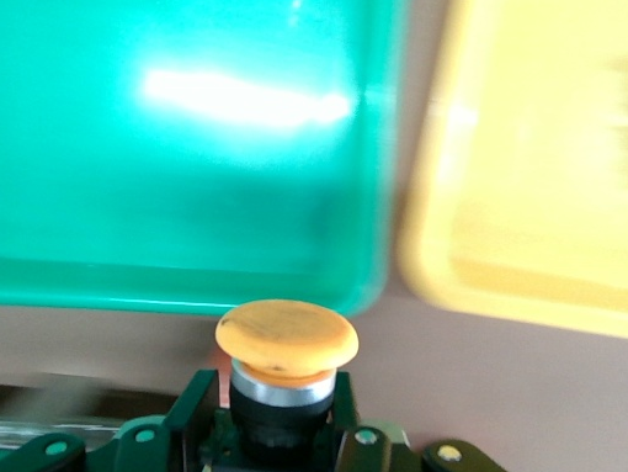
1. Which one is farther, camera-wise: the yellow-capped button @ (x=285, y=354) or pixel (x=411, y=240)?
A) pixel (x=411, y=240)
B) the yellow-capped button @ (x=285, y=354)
A) pixel (x=411, y=240)
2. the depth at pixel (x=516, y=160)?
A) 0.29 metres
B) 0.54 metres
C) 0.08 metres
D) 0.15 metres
A) 0.29 metres
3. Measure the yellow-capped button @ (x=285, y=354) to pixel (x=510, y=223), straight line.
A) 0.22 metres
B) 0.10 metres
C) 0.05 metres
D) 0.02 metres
A) 0.22 metres
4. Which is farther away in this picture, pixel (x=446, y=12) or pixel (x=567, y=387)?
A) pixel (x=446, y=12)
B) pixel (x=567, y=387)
B) pixel (x=567, y=387)
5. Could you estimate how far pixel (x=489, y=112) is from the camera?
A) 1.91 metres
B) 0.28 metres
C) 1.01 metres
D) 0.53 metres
B) 0.28 metres
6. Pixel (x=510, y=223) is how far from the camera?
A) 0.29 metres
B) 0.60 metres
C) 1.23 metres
A) 0.29 metres
